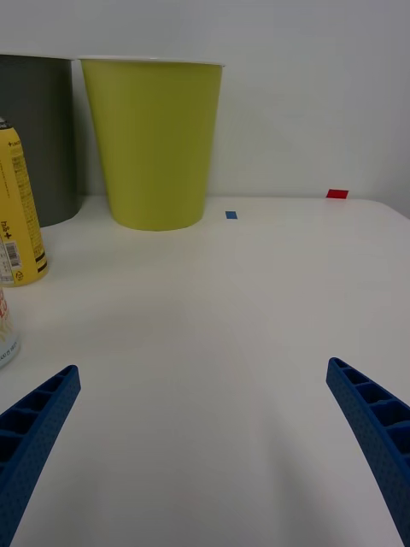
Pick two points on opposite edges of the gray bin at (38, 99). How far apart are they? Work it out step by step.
Actual size ~ 22.8 cm
Edges: (33, 56), (43, 226)
Apparent size = sqrt((43 - 33)**2 + (226 - 56)**2) = 170 px
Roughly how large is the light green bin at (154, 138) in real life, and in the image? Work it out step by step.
Actual size ~ 22.8 cm
Edges: (139, 228), (151, 60)
Apparent size = sqrt((151 - 139)**2 + (228 - 60)**2) = 168 px
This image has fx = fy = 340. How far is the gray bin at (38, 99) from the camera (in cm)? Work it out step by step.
Distance from the camera = focal length * actual size / apparent size = 340 * 22.8 / 170 = 45.6 cm
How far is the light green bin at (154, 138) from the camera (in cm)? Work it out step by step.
Distance from the camera = focal length * actual size / apparent size = 340 * 22.8 / 168 = 46.1 cm
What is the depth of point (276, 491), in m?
0.20
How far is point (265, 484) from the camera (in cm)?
20.6
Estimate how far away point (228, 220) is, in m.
0.57
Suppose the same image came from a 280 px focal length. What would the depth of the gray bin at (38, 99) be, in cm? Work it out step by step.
Distance from the camera = focal length * actual size / apparent size = 280 * 22.8 / 170 = 37.6 cm
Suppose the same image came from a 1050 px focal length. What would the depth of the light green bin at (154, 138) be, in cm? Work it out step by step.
Distance from the camera = focal length * actual size / apparent size = 1050 * 22.8 / 168 = 142.5 cm
